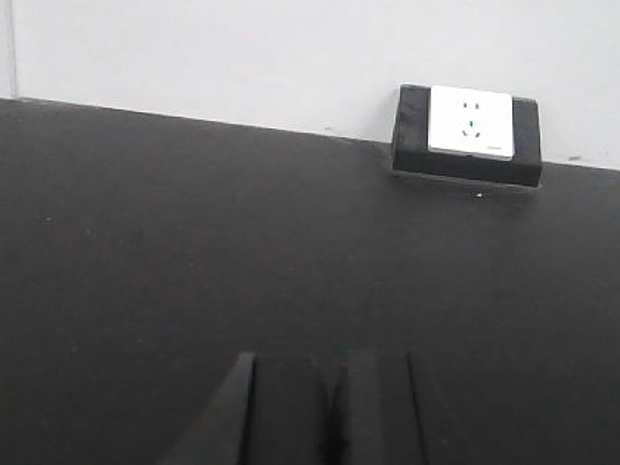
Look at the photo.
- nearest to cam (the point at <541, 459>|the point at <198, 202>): the point at <541, 459>
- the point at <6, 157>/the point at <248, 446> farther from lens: the point at <6, 157>
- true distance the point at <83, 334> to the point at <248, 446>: 35.8 cm
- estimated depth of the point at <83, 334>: 42.8 cm
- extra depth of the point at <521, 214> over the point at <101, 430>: 30.0 cm
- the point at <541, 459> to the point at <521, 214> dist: 32.6 cm
